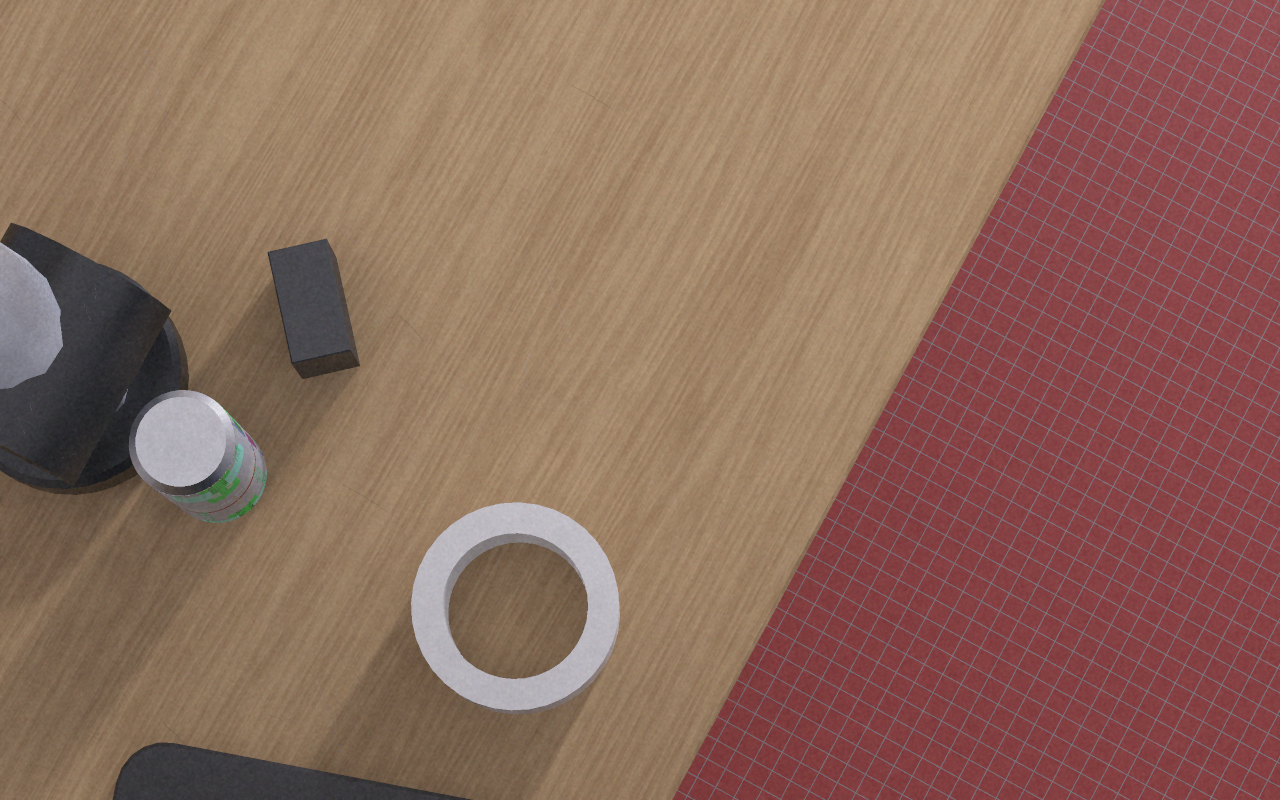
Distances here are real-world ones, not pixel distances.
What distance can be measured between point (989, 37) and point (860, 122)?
3.40 inches

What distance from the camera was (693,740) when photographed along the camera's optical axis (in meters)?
1.596

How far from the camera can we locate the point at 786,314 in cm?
163.0

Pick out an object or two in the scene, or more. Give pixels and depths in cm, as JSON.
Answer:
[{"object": "box", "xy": [313, 309], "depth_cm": 157.8}]

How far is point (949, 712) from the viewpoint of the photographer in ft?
7.426

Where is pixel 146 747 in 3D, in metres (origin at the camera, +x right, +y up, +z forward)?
(-0.262, -0.184, 1.588)

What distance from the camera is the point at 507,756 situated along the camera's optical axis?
159.5cm

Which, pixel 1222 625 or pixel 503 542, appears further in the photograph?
pixel 1222 625

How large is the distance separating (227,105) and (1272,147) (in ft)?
3.245

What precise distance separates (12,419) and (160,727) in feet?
0.680

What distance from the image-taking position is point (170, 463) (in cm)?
148.4

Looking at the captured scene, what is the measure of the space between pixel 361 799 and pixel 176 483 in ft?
0.700

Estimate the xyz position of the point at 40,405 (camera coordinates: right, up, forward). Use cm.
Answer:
(-29.8, -0.3, 149.0)

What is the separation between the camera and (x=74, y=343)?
1.495 meters

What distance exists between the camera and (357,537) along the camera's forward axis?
1.613 meters

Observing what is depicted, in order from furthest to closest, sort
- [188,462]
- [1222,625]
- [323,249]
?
[1222,625], [323,249], [188,462]

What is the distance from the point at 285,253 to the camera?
1583 mm

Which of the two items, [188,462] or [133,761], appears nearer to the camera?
[188,462]
